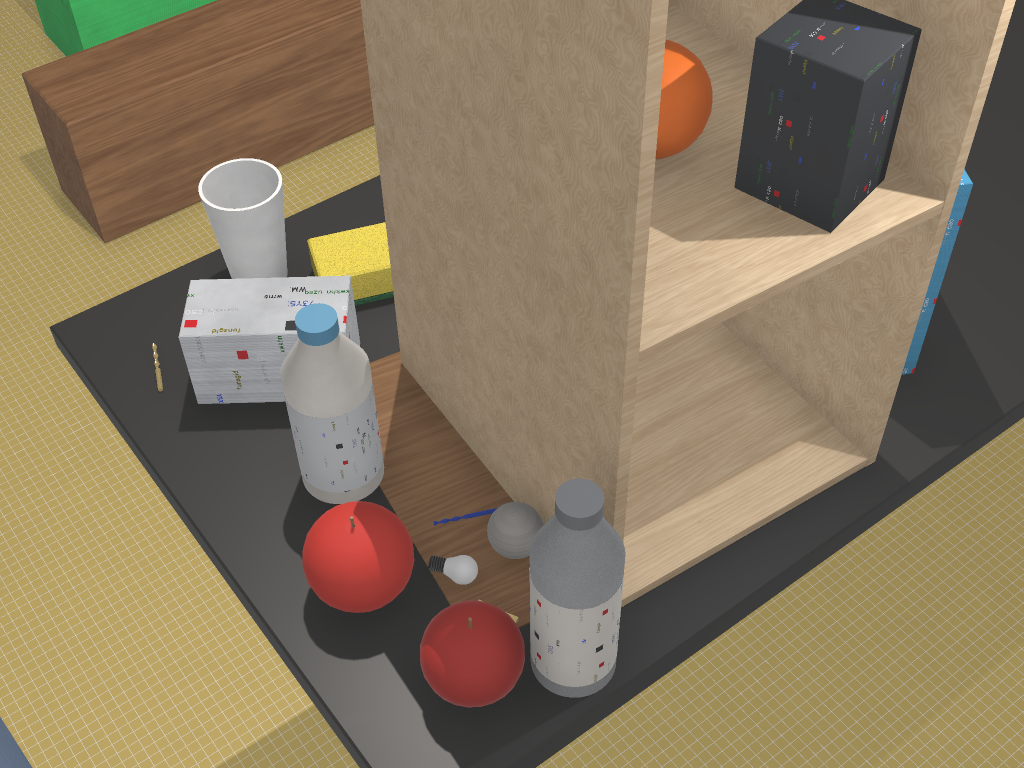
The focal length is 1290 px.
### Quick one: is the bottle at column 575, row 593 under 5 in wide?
yep

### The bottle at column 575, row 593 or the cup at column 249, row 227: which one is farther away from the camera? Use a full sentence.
Between the bottle at column 575, row 593 and the cup at column 249, row 227, the one lying at greater depth is the cup.

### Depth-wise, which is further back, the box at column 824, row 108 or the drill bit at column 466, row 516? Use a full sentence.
Depth comparison of the box at column 824, row 108 and the drill bit at column 466, row 516: the farther is the drill bit.

